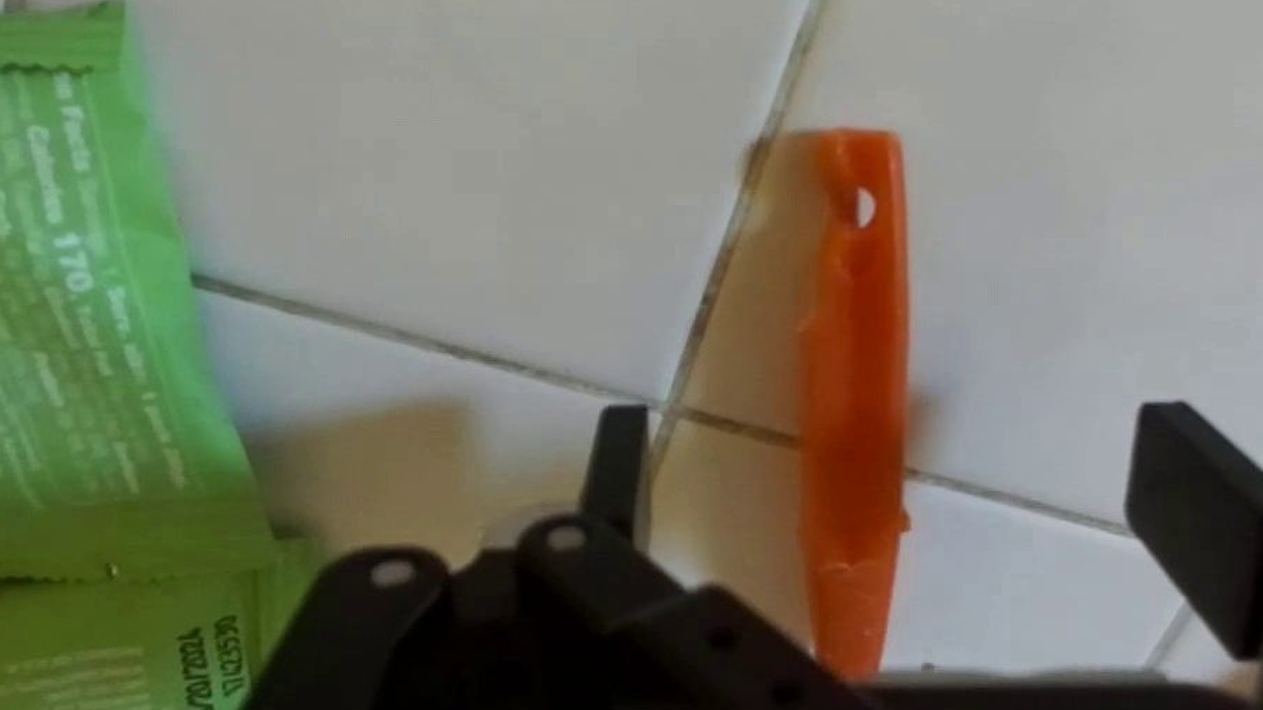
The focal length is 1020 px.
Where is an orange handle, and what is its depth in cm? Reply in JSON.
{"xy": [856, 328], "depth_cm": 16.4}
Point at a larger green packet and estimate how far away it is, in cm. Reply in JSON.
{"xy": [18, 426], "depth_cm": 16.2}
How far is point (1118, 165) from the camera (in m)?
0.17
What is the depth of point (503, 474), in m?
0.19
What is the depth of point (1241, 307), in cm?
18.0
